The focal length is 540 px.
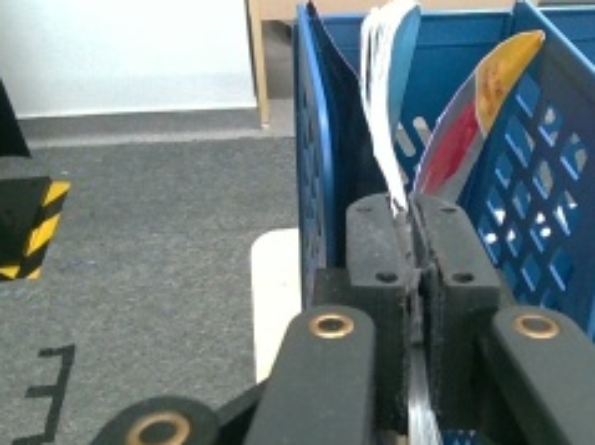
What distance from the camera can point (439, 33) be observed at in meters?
0.20

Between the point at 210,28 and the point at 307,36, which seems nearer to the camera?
the point at 307,36

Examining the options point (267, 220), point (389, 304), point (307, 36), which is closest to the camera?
point (389, 304)

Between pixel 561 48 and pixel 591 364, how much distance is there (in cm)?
13.6

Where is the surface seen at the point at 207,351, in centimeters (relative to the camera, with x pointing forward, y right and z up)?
(113.5, -18.1, -26.5)

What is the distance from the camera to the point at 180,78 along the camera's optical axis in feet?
5.13

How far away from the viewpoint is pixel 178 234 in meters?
1.37

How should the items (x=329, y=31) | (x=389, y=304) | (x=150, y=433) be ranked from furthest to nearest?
(x=329, y=31), (x=389, y=304), (x=150, y=433)

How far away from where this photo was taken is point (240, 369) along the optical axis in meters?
1.10

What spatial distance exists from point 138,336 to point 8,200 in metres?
0.61

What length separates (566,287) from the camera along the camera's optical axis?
0.579 ft

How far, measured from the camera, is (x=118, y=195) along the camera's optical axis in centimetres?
148.4

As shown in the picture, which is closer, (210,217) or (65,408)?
(65,408)

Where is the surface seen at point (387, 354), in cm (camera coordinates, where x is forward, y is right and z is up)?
(8.3, 1.4, -2.0)

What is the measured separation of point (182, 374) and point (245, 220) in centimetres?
43.8

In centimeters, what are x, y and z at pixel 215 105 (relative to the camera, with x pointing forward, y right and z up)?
(163.8, -24.2, 35.3)

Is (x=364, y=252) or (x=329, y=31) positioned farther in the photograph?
(x=329, y=31)

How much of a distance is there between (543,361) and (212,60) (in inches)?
61.58

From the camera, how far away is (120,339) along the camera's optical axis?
117.0cm

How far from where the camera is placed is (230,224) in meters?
1.39

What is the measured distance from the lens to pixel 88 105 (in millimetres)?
1613

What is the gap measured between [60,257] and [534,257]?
1.32 meters

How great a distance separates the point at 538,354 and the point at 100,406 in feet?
3.71
